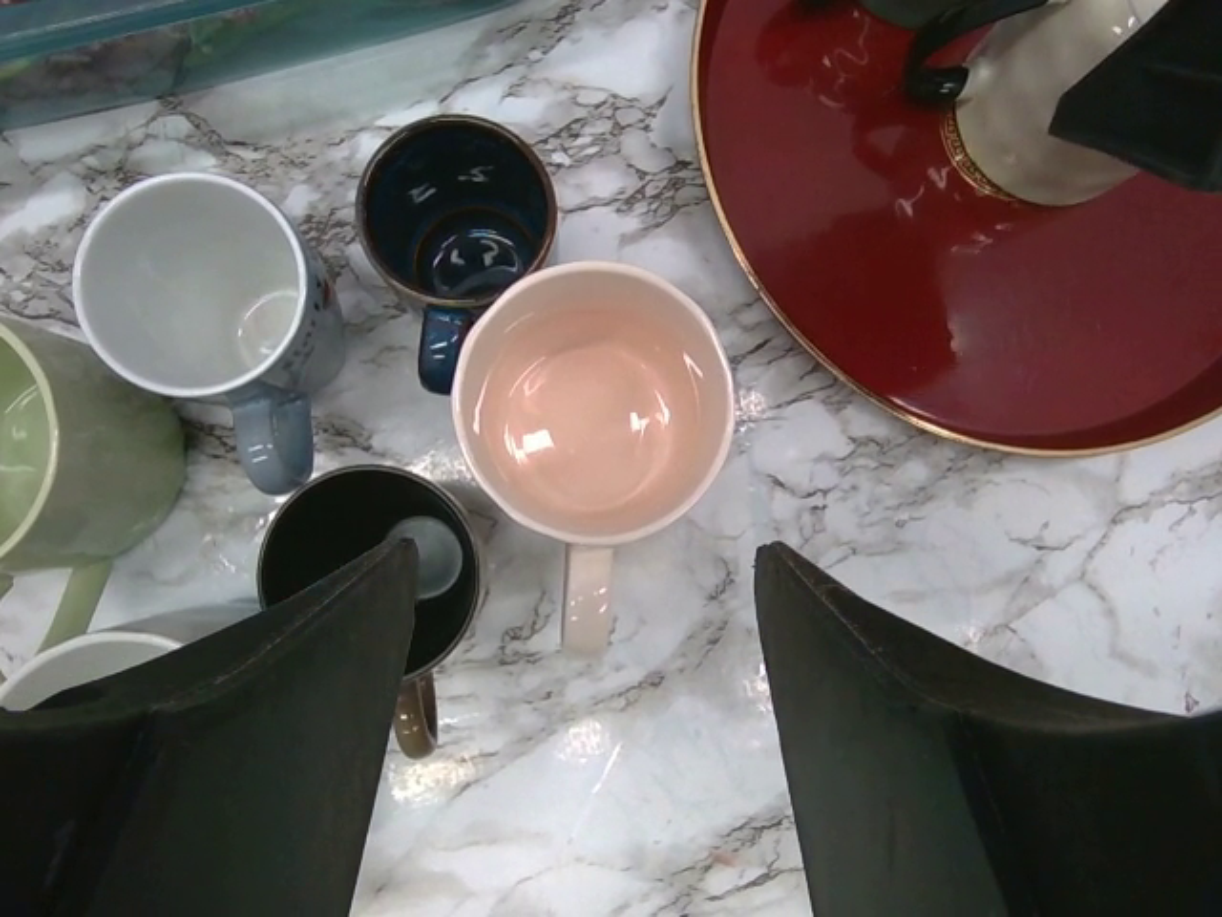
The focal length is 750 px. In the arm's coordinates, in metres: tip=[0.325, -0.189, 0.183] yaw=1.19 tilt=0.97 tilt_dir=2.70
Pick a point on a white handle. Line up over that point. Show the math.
White handle: pixel (587, 564)
Where the gripper would land: (573, 552)
Offset right in the image ≈ 0.005 m
Offset up in the image ≈ -0.004 m
Image right, in the arm's axes = (cos(yaw), sin(yaw)) = (cos(1.19), sin(1.19)) = (0.372, 0.928)
Image up, in the arm's axes = (-sin(yaw), cos(yaw)) = (-0.928, 0.372)
Move = offset right * image right + offset up * image up = 0.005 * (0.372, 0.928) + (-0.004) * (-0.928, 0.372) = (0.006, 0.003) m
Target = tip + move = (0.325, -0.189) + (0.006, 0.003) = (0.331, -0.186) m
Distance to move = sqrt(0.006^2 + 0.003^2) = 0.007 m
Lined up to begin with (within 0.02 m)? 0.007 < 0.02, so yes
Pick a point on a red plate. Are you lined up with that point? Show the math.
Red plate: pixel (1003, 323)
Where the gripper would land: (573, 552)
Offset right in the image ≈ 0.192 m
Offset up in the image ≈ 0.096 m
Image right, in the arm's axes = (cos(yaw), sin(yaw)) = (cos(1.19), sin(1.19)) = (0.372, 0.928)
Image up, in the arm's axes = (-sin(yaw), cos(yaw)) = (-0.928, 0.372)
Move = offset right * image right + offset up * image up = 0.192 * (0.372, 0.928) + 0.096 * (-0.928, 0.372) = (-0.018, 0.214) m
Target = tip + move = (0.325, -0.189) + (-0.018, 0.214) = (0.307, 0.025) m
Distance to move = sqrt((-0.018)^2 + 0.214^2) = 0.215 m
Lined up (within 0.02 m)? 0.215 >= 0.02, so no
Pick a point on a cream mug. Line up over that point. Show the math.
Cream mug: pixel (592, 402)
Where the gripper would land: (573, 552)
Offset right in the image ≈ 0.011 m
Offset up in the image ≈ 0.061 m
Image right, in the arm's axes = (cos(yaw), sin(yaw)) = (cos(1.19), sin(1.19)) = (0.372, 0.928)
Image up, in the arm's axes = (-sin(yaw), cos(yaw)) = (-0.928, 0.372)
Move = offset right * image right + offset up * image up = 0.011 * (0.372, 0.928) + 0.061 * (-0.928, 0.372) = (-0.053, 0.033) m
Target = tip + move = (0.325, -0.189) + (-0.053, 0.033) = (0.272, -0.156) m
Distance to move = sqrt((-0.053)^2 + 0.033^2) = 0.062 m
Lined up to begin with (within 0.02 m)? 0.062 >= 0.02, so no
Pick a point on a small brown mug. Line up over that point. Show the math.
Small brown mug: pixel (354, 507)
Where the gripper would land: (573, 552)
Offset right in the image ≈ -0.073 m
Offset up in the image ≈ 0.015 m
Image right, in the arm's axes = (cos(yaw), sin(yaw)) = (cos(1.19), sin(1.19)) = (0.372, 0.928)
Image up, in the arm's axes = (-sin(yaw), cos(yaw)) = (-0.928, 0.372)
Move = offset right * image right + offset up * image up = -0.073 * (0.372, 0.928) + 0.015 * (-0.928, 0.372) = (-0.041, -0.062) m
Target = tip + move = (0.325, -0.189) + (-0.041, -0.062) = (0.284, -0.251) m
Distance to move = sqrt((-0.041)^2 + (-0.062)^2) = 0.074 m
Lined up to begin with (within 0.02 m)? 0.074 >= 0.02, so no
